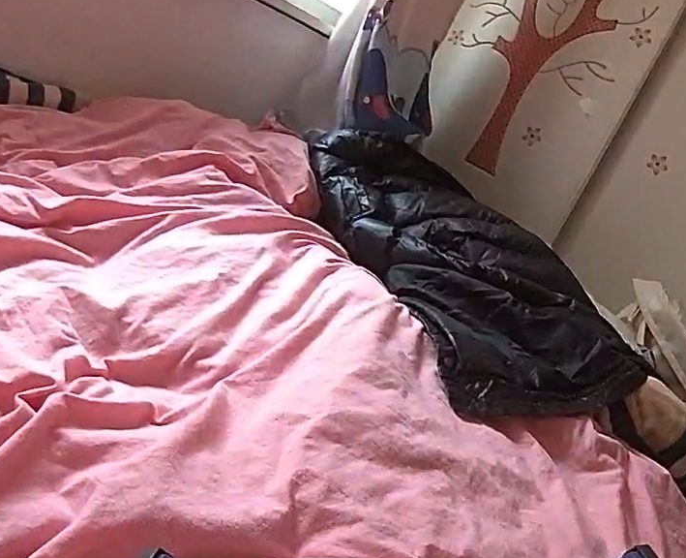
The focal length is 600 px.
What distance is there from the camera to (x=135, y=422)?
1.334 feet

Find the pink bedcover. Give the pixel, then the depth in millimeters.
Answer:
(126, 345), 525 millimeters

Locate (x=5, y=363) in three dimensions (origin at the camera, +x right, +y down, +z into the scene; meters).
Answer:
(-0.238, 0.048, 0.369)

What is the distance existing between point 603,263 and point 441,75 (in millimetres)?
719

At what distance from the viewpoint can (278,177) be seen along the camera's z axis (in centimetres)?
113.6

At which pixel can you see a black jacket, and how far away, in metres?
[475, 267], 0.923 metres

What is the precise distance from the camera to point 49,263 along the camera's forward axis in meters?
0.587

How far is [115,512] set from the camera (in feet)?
0.981

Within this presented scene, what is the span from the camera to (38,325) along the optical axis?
0.459 meters

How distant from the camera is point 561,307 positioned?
3.061ft

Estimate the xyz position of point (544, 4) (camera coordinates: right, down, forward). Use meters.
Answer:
(0.526, -0.782, 1.464)

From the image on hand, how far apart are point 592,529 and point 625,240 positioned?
93.7cm

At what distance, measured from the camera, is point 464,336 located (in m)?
0.710

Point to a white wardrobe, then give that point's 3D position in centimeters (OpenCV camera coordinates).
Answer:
(677,81), at (79.2, -52.1, 124.5)

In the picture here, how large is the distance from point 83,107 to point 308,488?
975 mm

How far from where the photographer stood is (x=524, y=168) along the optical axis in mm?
1460

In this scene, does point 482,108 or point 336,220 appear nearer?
point 336,220

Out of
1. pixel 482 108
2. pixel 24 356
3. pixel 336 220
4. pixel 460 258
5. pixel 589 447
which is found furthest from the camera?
pixel 482 108

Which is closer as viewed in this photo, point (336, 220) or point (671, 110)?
point (336, 220)

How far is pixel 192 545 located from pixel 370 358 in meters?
0.301
